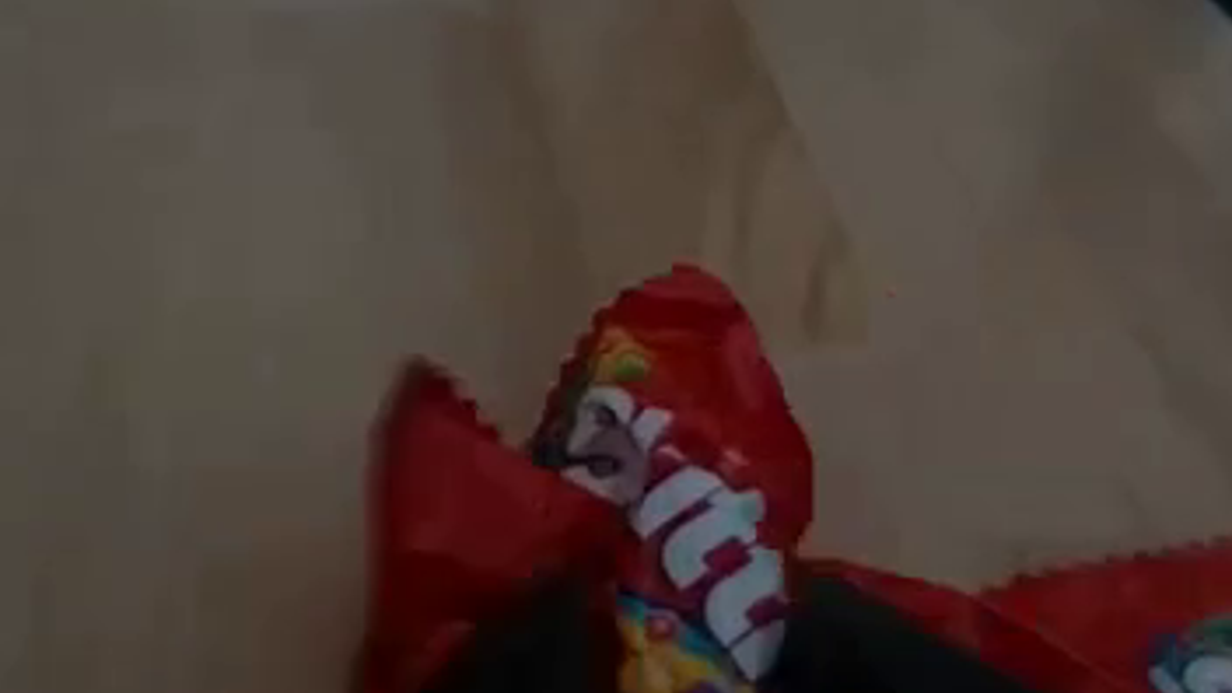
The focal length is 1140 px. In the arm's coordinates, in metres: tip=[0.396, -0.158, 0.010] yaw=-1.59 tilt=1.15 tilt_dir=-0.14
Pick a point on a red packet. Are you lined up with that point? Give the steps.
Red packet: at (673, 509)
Where the gripper would land if lowered straight down: (701, 632)
Gap right in the image: about -0.006 m
Gap up in the image: about 0.006 m
Image right, in the arm's axes = (cos(yaw), sin(yaw)) = (cos(-1.59), sin(-1.59)) = (-0.019, -1.000)
Image up, in the arm's axes = (-sin(yaw), cos(yaw)) = (1.000, -0.019)
Move = gap right * image right + gap up * image up = -0.006 * (-0.019, -1.000) + 0.006 * (1.000, -0.019) = (0.006, 0.006) m
New position = tip + move = (0.396, -0.158) + (0.006, 0.006) = (0.402, -0.152) m
Distance to move = sqrt(0.006^2 + 0.006^2) = 0.008 m
Lined up (within 0.02 m)? 0.008 < 0.02, so yes
